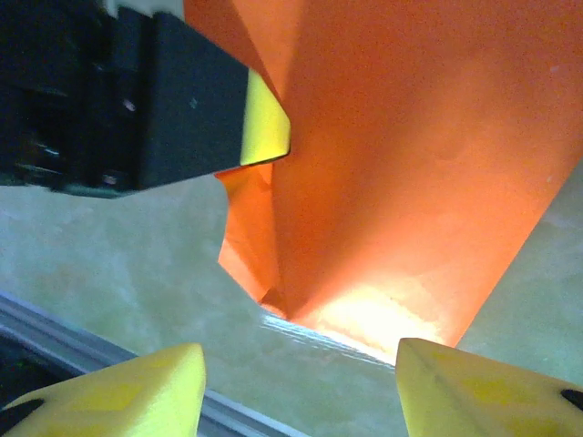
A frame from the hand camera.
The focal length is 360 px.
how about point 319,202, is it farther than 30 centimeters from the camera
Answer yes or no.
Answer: no
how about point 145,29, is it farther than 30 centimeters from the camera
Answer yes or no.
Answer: no
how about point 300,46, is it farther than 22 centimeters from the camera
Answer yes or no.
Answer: no
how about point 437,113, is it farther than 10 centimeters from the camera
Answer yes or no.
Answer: yes
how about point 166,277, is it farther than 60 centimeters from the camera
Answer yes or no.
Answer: no
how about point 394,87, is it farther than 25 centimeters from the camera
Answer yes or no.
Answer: no
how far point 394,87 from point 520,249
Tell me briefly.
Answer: The real-world distance between point 394,87 and point 520,249 is approximately 10 centimeters.
